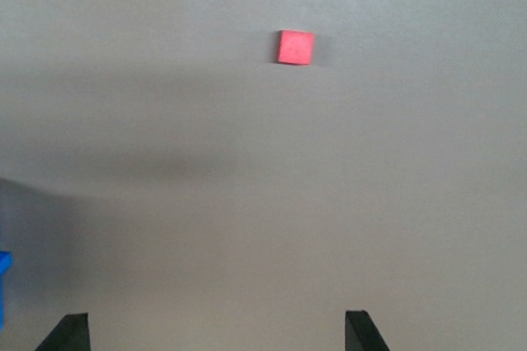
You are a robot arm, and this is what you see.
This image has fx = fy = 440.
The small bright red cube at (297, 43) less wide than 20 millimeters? nope
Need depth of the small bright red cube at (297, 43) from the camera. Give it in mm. 487
